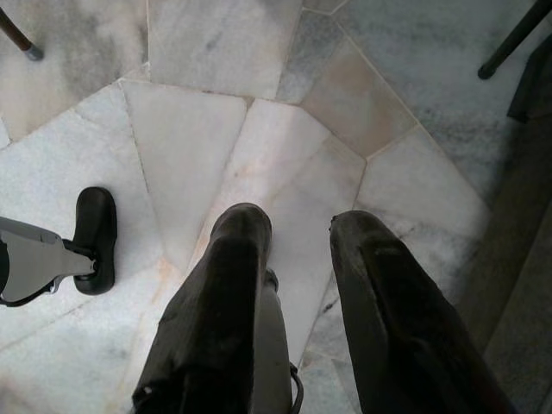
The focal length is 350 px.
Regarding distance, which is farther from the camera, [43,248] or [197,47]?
[197,47]

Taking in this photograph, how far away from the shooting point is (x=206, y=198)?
644mm

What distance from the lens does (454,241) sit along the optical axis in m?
0.647

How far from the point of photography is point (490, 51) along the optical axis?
0.631 meters

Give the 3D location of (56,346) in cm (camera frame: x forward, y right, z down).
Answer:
(66.3, -41.6, 26.9)

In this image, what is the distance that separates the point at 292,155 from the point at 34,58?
1.645 ft

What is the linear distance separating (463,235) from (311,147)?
1.073ft

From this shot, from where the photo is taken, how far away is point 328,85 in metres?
0.636

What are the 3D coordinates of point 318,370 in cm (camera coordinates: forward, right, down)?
(66.1, 8.4, 31.5)

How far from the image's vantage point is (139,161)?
2.102 ft

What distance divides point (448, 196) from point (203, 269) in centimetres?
66.7

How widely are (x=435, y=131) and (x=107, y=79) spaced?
24.10 inches

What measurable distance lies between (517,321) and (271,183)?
16.34 inches

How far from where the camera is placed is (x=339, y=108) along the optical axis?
63.8cm

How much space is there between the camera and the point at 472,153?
0.639 meters

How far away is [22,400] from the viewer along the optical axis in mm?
674

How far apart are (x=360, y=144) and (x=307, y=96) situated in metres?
0.133

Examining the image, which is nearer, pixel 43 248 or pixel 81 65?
pixel 43 248

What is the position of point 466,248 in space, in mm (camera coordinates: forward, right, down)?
(647, 359, 82)

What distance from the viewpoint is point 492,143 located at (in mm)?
638
